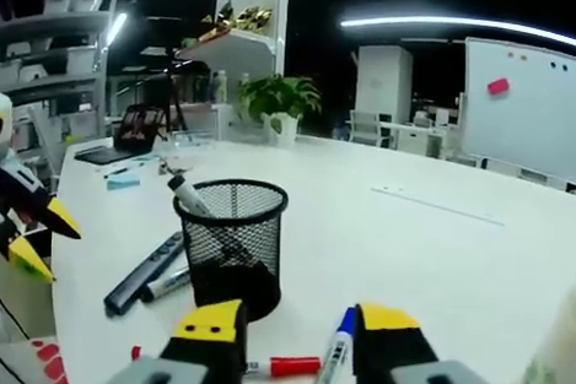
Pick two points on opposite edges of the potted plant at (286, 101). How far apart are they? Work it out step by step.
True size: about 29.6 cm
Opposite edges: (257, 121), (314, 83)
Apparent size = sqrt((314 - 257)^2 + (121 - 83)^2) = 69 px
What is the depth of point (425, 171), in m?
0.75
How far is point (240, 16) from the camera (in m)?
1.10
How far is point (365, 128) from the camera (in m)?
3.40
